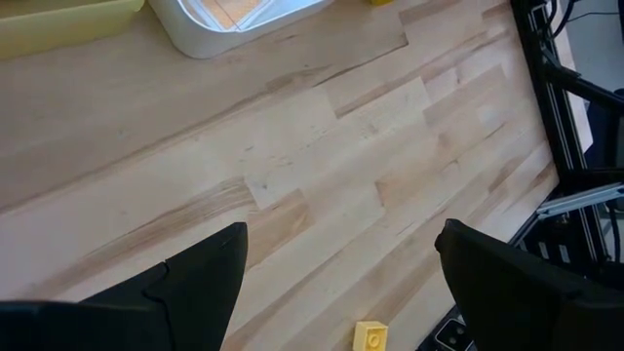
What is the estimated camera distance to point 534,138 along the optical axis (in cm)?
58.0

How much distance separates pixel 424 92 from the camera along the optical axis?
433 millimetres

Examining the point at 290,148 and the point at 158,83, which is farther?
the point at 290,148

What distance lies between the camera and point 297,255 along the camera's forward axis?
13.07 inches

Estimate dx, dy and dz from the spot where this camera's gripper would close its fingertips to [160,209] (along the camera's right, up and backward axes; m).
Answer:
(-0.141, -0.007, -0.158)

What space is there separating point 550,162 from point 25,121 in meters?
0.770

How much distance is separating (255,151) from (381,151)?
163 millimetres

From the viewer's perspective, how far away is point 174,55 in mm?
274

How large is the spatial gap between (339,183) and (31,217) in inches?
10.63

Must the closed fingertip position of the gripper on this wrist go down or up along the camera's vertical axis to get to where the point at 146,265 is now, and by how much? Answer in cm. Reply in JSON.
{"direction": "down", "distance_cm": 5.4}

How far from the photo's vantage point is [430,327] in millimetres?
431

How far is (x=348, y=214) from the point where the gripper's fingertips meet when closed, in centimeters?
25.8

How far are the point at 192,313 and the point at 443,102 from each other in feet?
1.502

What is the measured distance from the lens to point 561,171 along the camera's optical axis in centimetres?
61.9

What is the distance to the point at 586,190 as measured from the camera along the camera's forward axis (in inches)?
23.16

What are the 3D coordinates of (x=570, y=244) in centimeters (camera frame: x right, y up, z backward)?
(54.3, -13.9, -66.2)

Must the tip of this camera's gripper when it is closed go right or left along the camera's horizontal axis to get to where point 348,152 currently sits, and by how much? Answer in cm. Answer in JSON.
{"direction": "right", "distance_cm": 2.9}

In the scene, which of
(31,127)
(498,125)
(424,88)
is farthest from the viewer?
(498,125)

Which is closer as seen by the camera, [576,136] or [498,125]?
[498,125]

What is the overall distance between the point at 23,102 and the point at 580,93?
0.734 m

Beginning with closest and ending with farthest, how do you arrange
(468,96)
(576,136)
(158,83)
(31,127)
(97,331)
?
1. (97,331)
2. (31,127)
3. (158,83)
4. (468,96)
5. (576,136)

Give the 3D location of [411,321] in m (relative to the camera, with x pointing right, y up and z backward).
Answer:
(0.128, -0.188, -0.414)

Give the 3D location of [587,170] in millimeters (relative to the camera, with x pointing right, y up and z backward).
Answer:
(520, 16, -595)

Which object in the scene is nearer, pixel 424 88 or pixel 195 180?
pixel 195 180

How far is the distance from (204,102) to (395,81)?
0.797ft

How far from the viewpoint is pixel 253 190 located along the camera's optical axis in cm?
30.9

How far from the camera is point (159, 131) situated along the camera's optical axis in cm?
26.8
